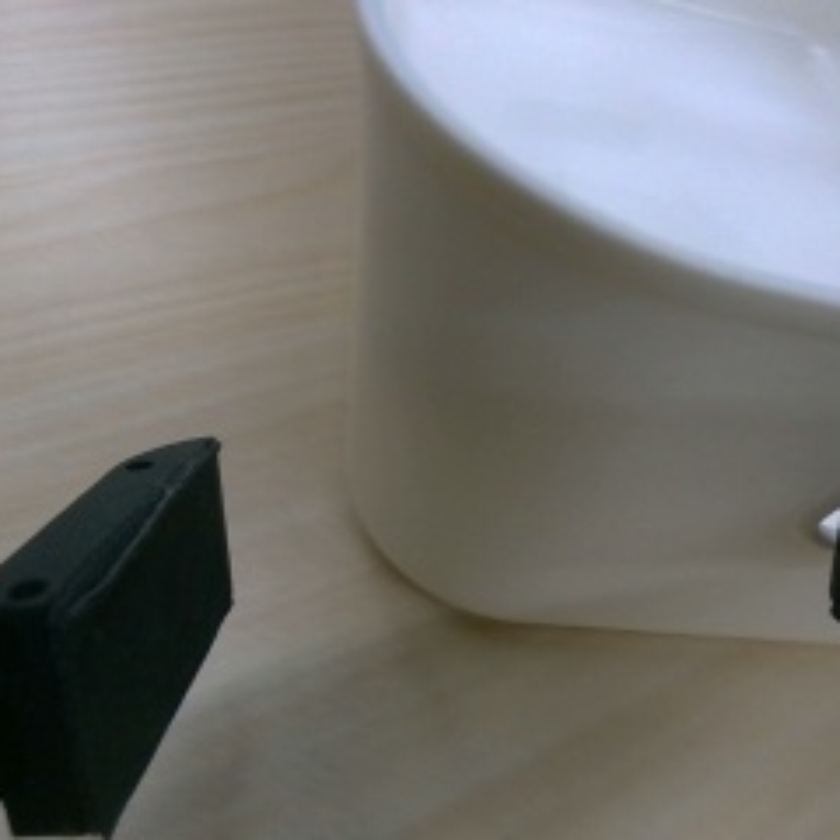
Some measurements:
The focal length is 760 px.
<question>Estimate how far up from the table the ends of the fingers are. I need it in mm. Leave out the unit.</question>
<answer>41</answer>
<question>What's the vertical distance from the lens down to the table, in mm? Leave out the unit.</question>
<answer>132</answer>
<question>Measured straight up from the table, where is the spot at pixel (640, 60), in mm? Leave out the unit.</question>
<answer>0</answer>
